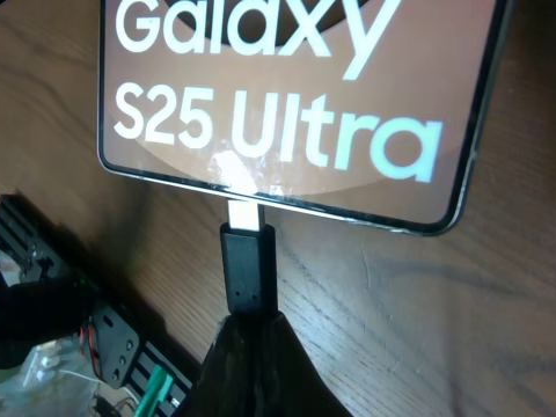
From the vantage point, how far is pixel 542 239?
0.248 m

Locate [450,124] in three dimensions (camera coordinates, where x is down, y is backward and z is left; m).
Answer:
(-0.014, -0.065, -0.029)

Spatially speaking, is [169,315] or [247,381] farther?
[169,315]

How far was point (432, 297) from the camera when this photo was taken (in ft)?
0.893

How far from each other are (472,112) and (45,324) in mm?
390

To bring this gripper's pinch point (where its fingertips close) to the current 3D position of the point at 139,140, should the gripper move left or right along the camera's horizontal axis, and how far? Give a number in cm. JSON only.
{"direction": "left", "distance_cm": 2.3}

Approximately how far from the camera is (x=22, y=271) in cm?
43.0

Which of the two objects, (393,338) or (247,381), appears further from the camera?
(393,338)

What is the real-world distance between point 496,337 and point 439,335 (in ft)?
0.109

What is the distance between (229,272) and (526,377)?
247 millimetres

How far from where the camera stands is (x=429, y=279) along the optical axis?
273 mm

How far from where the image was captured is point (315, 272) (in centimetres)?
30.6

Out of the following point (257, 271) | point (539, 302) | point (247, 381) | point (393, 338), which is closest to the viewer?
point (247, 381)

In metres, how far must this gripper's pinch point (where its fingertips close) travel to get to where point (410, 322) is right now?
0.215

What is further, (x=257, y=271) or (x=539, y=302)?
(x=539, y=302)

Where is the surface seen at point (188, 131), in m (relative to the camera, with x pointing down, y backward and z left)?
(-0.017, -0.080, 0.020)

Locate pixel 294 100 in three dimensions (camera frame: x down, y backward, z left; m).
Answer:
(-0.021, -0.073, -0.003)

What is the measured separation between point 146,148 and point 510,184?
0.248 meters

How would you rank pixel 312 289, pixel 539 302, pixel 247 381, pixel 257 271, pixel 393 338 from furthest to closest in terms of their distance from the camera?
1. pixel 312 289
2. pixel 393 338
3. pixel 539 302
4. pixel 257 271
5. pixel 247 381

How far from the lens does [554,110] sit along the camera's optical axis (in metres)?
0.247

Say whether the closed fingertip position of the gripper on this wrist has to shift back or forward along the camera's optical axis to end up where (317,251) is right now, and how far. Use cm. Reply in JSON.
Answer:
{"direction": "forward", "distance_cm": 21.2}

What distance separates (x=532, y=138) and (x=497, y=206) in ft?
0.155

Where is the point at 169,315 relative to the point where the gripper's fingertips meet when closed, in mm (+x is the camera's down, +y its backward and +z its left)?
(73, -272, 99)

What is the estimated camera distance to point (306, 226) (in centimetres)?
31.0

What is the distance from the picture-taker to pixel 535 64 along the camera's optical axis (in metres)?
0.252

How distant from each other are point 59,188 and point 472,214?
1.439 ft

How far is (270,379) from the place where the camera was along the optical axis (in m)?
0.066
